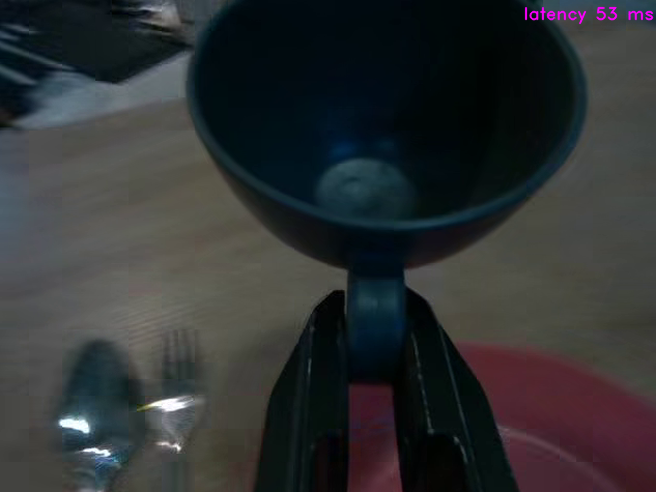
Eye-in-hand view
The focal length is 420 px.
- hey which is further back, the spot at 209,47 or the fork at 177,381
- The fork at 177,381, it's more distant.
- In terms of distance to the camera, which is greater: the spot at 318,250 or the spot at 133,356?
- It's the spot at 133,356.
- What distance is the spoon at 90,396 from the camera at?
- It's about 0.208 m away.
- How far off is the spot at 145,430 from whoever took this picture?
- 0.196 m.
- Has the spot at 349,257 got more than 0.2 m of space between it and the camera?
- No
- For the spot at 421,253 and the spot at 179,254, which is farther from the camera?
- That's the spot at 179,254.
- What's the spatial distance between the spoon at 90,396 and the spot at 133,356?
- Just about 0.026 m.
